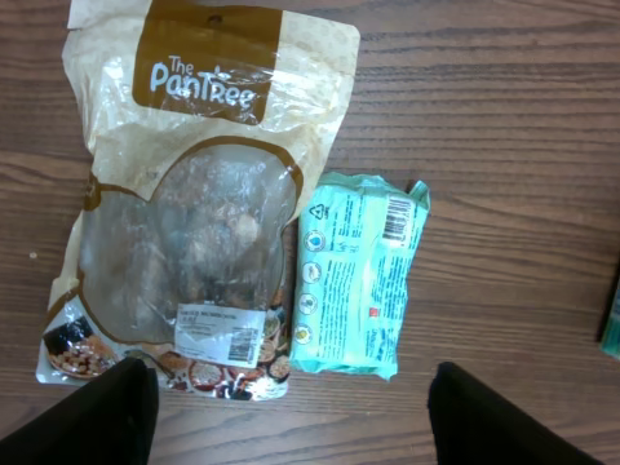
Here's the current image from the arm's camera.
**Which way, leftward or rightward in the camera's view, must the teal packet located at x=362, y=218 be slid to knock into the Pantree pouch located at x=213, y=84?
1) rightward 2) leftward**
2

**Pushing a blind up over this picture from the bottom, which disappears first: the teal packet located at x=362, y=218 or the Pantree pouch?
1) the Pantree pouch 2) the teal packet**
2

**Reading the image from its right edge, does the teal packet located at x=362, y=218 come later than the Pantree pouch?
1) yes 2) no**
2

